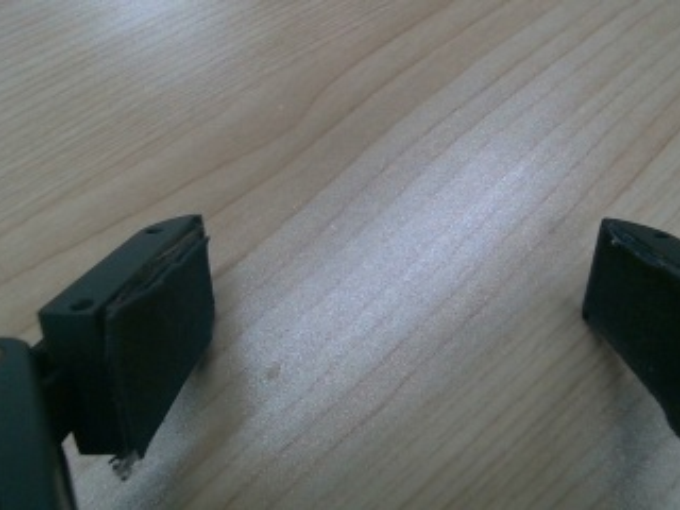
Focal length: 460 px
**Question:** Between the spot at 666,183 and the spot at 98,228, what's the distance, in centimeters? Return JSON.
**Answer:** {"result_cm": 14.2}

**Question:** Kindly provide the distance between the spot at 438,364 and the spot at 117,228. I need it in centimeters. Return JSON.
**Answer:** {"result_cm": 8.1}

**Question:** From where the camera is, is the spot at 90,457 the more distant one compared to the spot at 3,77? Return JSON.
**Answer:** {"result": false}

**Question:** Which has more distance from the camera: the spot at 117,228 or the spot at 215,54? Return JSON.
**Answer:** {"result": "spot at 215,54"}

